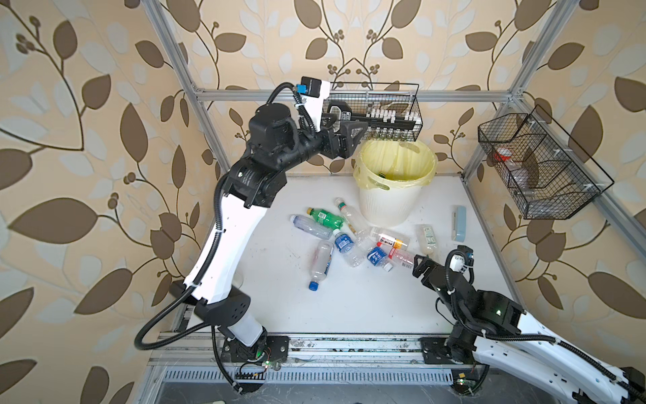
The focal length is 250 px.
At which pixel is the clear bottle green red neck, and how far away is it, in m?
(352, 218), 1.026 m
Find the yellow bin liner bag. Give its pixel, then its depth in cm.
(386, 165), 106.0 cm
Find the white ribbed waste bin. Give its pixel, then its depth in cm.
(389, 208), 92.9 cm
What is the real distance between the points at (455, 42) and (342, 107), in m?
0.423
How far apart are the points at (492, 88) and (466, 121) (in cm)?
14.3
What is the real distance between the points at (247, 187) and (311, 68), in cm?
64.5
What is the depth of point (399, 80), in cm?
90.4
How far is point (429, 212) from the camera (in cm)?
108.3
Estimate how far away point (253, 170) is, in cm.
40.6
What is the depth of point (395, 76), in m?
0.896
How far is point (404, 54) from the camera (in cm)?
83.5
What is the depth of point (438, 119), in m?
1.020
